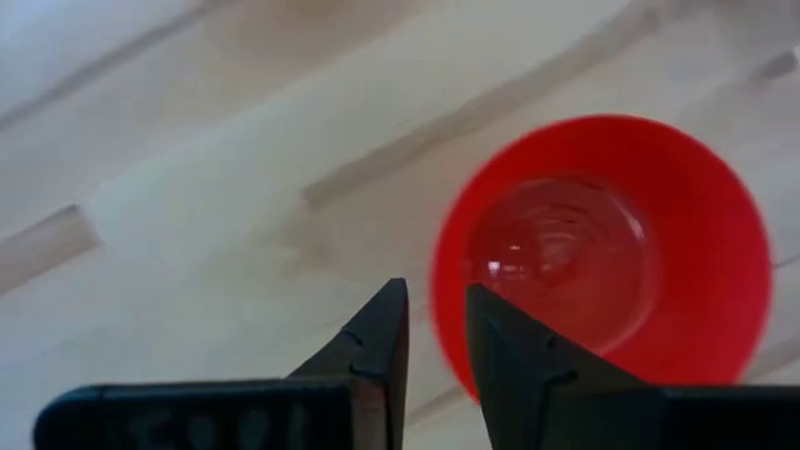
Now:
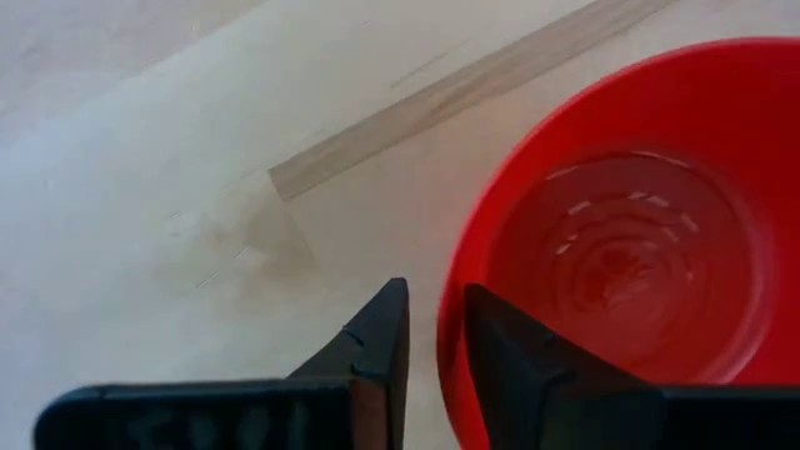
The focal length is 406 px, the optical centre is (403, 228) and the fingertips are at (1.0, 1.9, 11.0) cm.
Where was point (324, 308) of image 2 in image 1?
[333, 294]
